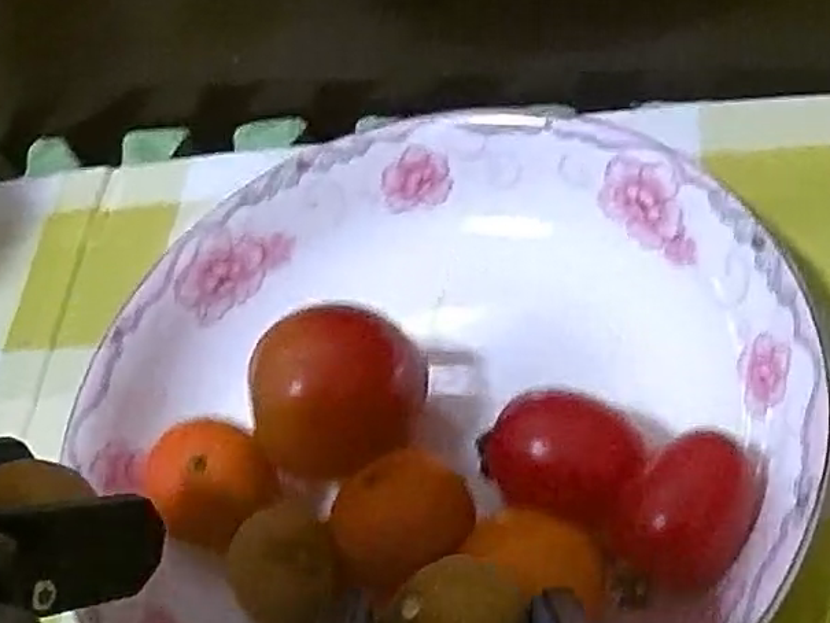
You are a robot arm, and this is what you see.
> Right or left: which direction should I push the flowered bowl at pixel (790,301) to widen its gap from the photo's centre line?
right
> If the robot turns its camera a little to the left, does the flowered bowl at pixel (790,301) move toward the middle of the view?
no
